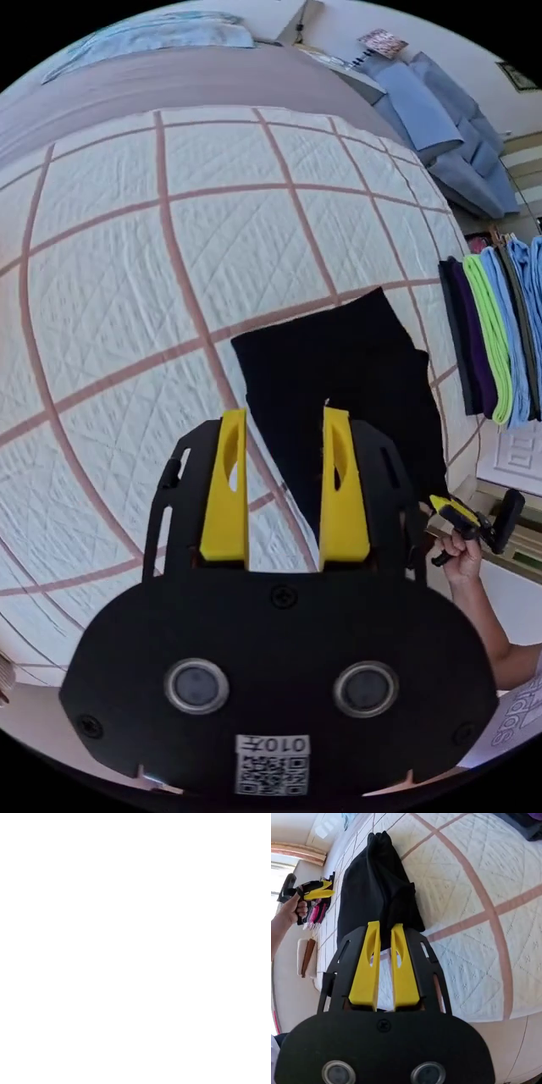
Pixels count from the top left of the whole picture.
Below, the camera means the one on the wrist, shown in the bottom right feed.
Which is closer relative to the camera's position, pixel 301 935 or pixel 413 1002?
pixel 413 1002

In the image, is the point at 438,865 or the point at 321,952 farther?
the point at 321,952

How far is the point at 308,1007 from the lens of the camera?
82.8 centimetres

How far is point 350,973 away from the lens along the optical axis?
0.228 feet

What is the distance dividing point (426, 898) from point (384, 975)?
0.158 meters

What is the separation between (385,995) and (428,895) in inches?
7.79

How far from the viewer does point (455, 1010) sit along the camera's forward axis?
140 millimetres

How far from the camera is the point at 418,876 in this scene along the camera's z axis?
0.169 metres

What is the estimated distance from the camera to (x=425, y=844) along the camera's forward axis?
15.7cm

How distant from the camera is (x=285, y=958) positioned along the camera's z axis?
0.750 meters

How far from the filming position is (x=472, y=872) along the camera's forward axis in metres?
0.113

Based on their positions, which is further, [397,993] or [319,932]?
[319,932]

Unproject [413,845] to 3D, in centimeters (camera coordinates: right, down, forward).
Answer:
(2.2, -20.2, 17.5)

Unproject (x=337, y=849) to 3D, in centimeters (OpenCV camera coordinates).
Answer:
(-64.0, -98.1, 73.9)

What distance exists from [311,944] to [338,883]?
0.580 meters

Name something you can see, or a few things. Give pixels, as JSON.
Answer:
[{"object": "hoodie", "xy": [374, 881]}]

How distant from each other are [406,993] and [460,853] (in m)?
0.182

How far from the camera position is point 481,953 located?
116 mm
